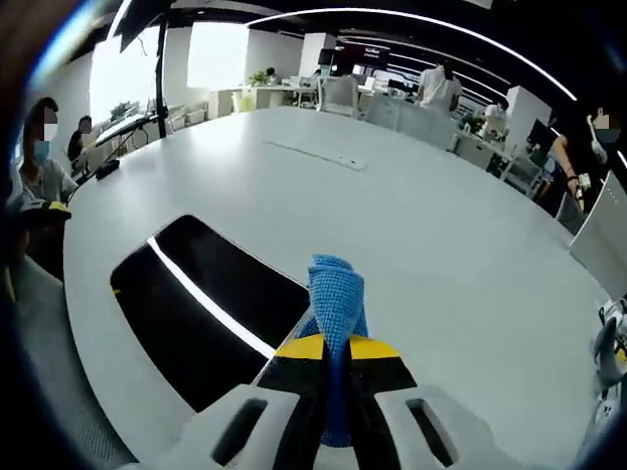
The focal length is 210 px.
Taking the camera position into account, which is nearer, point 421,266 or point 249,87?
point 421,266

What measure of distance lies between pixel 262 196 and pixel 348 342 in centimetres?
27.5

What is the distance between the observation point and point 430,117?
0.788 metres

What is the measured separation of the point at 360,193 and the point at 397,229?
101mm

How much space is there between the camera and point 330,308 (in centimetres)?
9.9

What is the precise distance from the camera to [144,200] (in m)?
0.301

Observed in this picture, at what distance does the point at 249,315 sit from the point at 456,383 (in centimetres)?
20.8

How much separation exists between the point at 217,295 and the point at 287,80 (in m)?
4.731

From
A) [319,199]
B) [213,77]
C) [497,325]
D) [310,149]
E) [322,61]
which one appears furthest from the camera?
[213,77]

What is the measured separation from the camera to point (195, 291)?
185 millimetres

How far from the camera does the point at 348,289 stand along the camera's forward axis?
105 millimetres

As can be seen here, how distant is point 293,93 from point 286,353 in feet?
14.640

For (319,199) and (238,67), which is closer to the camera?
(319,199)

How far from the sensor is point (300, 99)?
128.14 inches

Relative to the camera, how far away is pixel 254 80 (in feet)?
11.234

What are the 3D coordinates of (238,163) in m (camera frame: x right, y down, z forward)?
(-0.163, -0.153, 0.417)

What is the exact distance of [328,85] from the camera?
170.8 centimetres

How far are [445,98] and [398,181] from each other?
1.948 m

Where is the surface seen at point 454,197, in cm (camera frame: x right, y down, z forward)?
(32.7, -9.0, 41.1)

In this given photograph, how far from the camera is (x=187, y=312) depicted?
167mm

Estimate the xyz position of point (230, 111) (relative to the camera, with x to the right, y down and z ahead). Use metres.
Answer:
(-1.818, -2.684, 3.784)

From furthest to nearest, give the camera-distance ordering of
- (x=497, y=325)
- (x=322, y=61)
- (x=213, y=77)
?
(x=213, y=77)
(x=322, y=61)
(x=497, y=325)

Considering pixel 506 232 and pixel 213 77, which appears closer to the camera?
pixel 506 232
